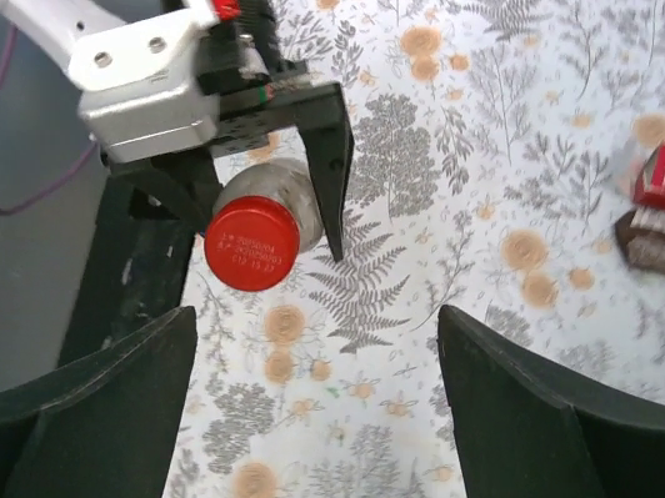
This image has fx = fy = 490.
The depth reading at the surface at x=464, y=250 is 47.5 cm.
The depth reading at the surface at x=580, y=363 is 42.1 cm.
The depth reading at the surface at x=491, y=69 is 54.8 cm.
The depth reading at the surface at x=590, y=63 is 53.0 cm.
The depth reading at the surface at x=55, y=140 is 62.1 cm.
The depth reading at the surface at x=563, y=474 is 7.4 cm.
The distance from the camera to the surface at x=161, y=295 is 51.5 cm.
